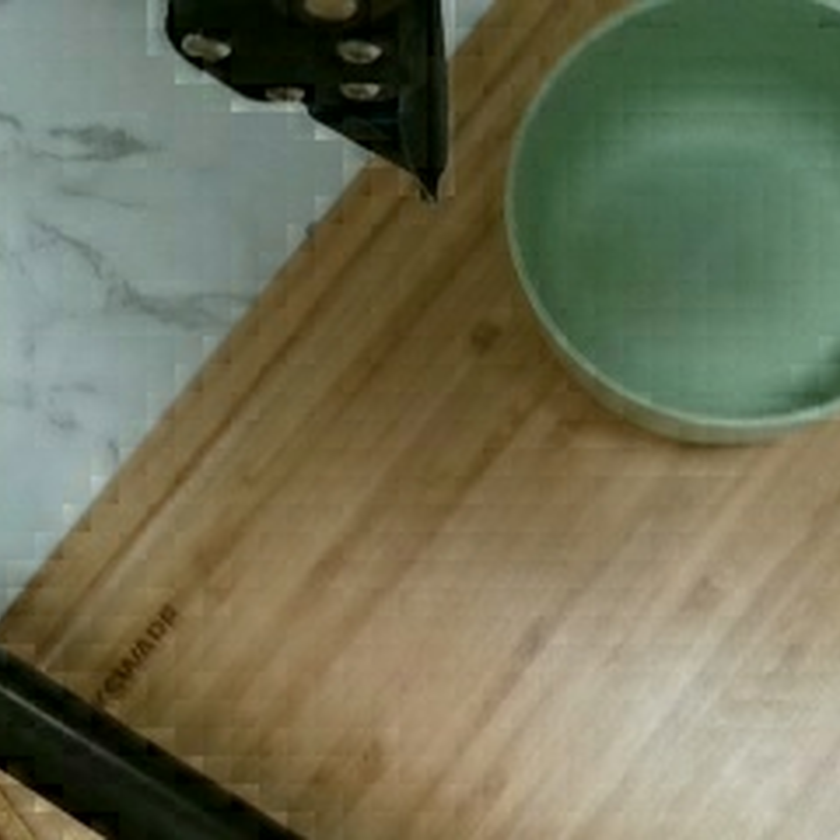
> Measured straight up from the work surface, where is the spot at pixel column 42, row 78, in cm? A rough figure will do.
0 cm.
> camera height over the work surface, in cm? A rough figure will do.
32 cm.
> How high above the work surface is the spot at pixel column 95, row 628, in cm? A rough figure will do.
2 cm.
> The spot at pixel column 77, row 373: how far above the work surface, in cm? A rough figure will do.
0 cm.
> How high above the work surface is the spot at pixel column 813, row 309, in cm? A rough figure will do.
2 cm.
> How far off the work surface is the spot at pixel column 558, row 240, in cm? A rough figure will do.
3 cm.
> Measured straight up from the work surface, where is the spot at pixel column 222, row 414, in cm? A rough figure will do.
2 cm.
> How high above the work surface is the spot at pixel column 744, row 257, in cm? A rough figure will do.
2 cm.
